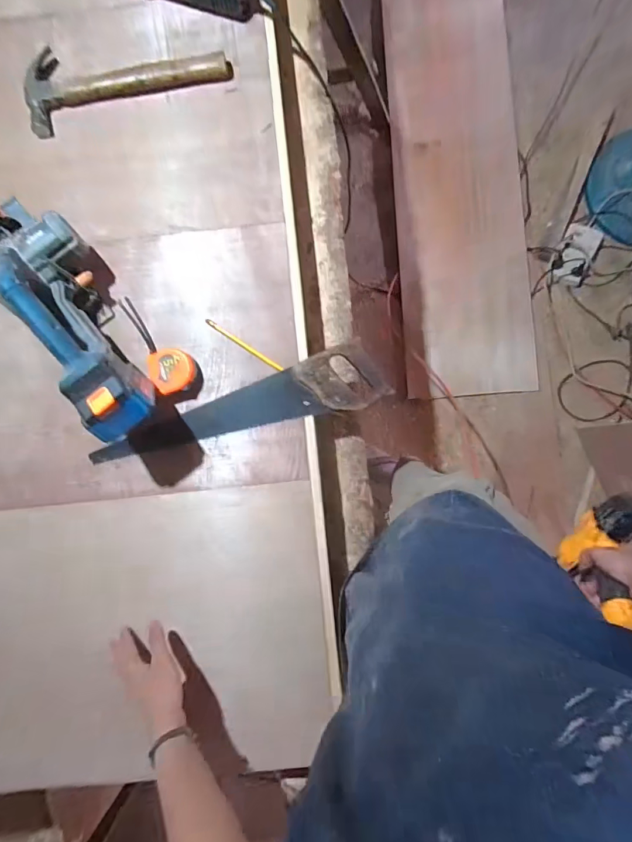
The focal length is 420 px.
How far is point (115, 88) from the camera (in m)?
0.69
